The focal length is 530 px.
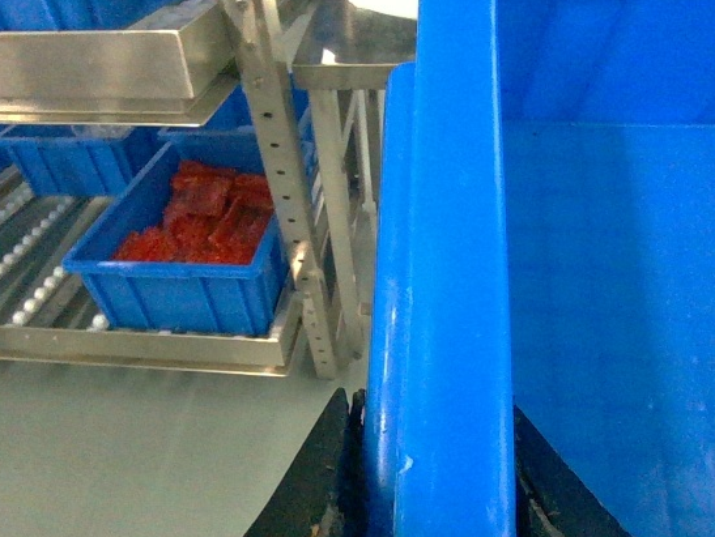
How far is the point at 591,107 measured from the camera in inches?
10.72

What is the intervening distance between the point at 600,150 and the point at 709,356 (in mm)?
115

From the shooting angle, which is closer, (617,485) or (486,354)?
(486,354)

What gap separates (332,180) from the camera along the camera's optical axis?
36.75 inches

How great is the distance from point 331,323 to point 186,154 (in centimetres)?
50.8

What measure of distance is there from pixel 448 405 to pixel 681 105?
26.8 centimetres

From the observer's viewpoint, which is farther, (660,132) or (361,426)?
(660,132)

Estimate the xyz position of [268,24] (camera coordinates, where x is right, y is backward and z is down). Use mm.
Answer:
(-109, -669, -302)

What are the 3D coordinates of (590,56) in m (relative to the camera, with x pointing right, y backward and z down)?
(0.110, -0.248, -0.100)

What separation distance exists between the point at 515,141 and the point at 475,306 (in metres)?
0.23

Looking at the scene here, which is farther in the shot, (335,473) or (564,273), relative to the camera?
(564,273)

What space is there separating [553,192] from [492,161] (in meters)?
0.20

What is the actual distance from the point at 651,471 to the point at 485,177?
0.633ft

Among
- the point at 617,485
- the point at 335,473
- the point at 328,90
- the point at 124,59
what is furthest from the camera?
the point at 328,90

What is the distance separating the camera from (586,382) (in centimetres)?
23.0

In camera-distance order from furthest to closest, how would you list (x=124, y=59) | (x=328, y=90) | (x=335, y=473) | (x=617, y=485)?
(x=328, y=90) → (x=124, y=59) → (x=617, y=485) → (x=335, y=473)

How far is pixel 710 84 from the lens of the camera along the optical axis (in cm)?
25.6

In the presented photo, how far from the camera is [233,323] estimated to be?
93.9 centimetres

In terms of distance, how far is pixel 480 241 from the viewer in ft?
0.26

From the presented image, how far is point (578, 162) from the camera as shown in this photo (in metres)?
0.27

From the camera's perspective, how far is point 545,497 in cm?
6.8

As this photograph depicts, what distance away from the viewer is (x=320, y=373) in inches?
46.33

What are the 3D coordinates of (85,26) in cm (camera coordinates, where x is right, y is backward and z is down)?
(-28.9, -58.3, -25.8)
